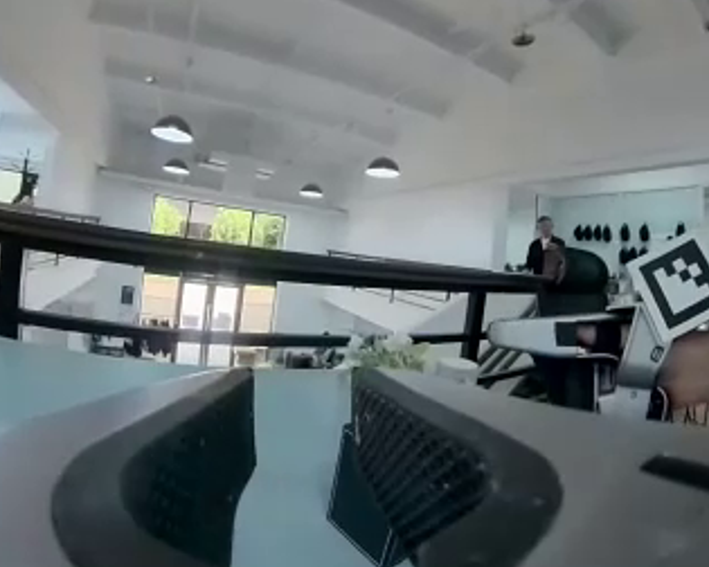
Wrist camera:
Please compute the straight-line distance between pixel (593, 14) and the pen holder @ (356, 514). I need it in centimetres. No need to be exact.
486 centimetres.

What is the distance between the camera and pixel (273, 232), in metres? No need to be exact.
6.94 metres.

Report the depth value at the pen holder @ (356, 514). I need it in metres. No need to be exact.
0.35 metres.

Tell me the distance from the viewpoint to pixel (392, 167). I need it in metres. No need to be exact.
5.38 metres.

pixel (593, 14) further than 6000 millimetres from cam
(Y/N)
N.

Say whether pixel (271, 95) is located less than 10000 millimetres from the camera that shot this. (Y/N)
Y.

